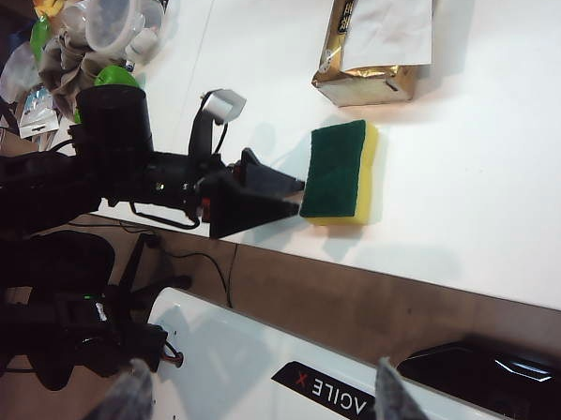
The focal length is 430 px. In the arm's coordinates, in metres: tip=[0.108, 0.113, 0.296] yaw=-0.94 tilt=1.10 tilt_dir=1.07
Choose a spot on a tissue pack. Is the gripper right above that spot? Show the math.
Tissue pack: pixel (366, 85)
Where the gripper would land: (559, 381)
Offset right in the picture: about -0.111 m
Offset up in the picture: about 0.270 m
Picture right, in the arm's axes = (cos(yaw), sin(yaw)) = (cos(-0.94), sin(-0.94)) = (0.590, -0.808)
Picture up, in the arm's axes = (-sin(yaw), cos(yaw)) = (0.808, 0.590)
Move = offset right * picture right + offset up * picture up = -0.111 * (0.590, -0.808) + 0.270 * (0.808, 0.590) = (0.153, 0.249) m
Target = tip + move = (0.108, 0.113) + (0.153, 0.249) = (0.261, 0.362) m
Length of the move = sqrt(0.153^2 + 0.249^2) = 0.292 m
Lined up (within 0.02 m)? 0.292 >= 0.02, so no
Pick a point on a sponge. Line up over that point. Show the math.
Sponge: pixel (336, 198)
Where the gripper would land: (559, 381)
Offset right in the picture: about -0.160 m
Offset up in the picture: about 0.165 m
Picture right, in the arm's axes = (cos(yaw), sin(yaw)) = (cos(-0.94), sin(-0.94)) = (0.590, -0.808)
Picture up, in the arm's axes = (-sin(yaw), cos(yaw)) = (0.808, 0.590)
Move = offset right * picture right + offset up * picture up = -0.160 * (0.590, -0.808) + 0.165 * (0.808, 0.590) = (0.039, 0.227) m
Target = tip + move = (0.108, 0.113) + (0.039, 0.227) = (0.147, 0.340) m
Length of the move = sqrt(0.039^2 + 0.227^2) = 0.230 m
Already lined up (within 0.02 m)? 0.230 >= 0.02, so no
